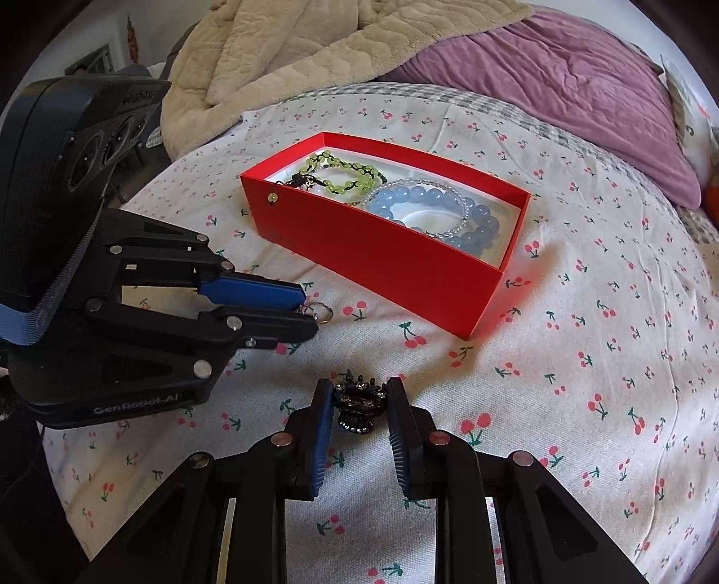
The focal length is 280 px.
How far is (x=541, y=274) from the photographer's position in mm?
163

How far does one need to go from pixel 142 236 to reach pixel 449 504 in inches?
6.59

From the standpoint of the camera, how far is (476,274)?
113 millimetres

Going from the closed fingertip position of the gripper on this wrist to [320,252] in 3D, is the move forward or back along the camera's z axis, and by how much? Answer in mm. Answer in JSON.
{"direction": "forward", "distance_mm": 46}

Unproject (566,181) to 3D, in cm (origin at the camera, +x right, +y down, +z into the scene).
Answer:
(24.1, -15.8, 22.9)

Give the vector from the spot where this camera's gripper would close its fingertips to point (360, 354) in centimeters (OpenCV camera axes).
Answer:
(-0.1, -1.6, 1.6)

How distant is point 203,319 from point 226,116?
0.58 m

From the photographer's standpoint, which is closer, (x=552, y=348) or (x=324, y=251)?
(x=552, y=348)

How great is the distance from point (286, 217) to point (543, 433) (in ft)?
0.64

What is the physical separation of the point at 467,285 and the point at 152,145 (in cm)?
125.3

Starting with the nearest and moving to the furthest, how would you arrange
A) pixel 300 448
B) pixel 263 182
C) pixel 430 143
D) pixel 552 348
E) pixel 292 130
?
pixel 300 448, pixel 552 348, pixel 263 182, pixel 430 143, pixel 292 130

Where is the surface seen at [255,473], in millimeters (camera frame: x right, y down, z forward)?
(-29, 43, 63)

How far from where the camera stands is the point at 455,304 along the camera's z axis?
13.4 centimetres

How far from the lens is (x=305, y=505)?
102 mm

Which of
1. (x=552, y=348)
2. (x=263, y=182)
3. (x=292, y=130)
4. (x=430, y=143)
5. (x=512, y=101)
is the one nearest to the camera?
(x=552, y=348)

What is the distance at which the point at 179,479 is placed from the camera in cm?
5.4

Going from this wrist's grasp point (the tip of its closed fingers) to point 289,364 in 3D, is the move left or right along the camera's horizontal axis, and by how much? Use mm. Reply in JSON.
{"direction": "left", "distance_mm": 39}

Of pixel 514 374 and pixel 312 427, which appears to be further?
pixel 514 374

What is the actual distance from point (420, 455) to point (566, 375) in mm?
107

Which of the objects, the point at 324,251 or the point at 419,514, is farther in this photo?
the point at 324,251

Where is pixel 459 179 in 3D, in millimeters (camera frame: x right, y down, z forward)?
(69, -96, 169)

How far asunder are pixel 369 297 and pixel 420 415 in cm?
8.9

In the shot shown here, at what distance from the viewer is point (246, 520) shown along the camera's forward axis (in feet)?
0.15

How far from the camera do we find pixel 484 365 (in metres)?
0.13

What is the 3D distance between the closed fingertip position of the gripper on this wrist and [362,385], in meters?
0.01

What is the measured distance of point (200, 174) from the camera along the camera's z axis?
0.33 metres

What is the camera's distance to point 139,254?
0.10 metres
